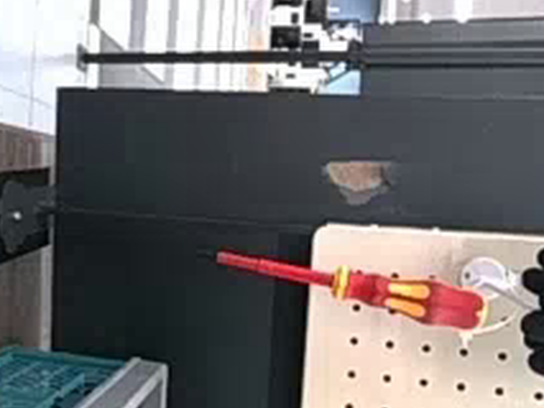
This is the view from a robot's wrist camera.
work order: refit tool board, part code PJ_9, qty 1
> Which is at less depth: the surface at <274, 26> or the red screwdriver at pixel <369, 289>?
red screwdriver at pixel <369, 289>
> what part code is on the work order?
PJ_9
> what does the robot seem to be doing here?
handling a screwdriver at a pegboard
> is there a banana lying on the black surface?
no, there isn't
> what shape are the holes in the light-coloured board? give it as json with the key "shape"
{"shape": "round"}
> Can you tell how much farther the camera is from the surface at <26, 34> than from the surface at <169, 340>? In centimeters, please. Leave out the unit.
92.9
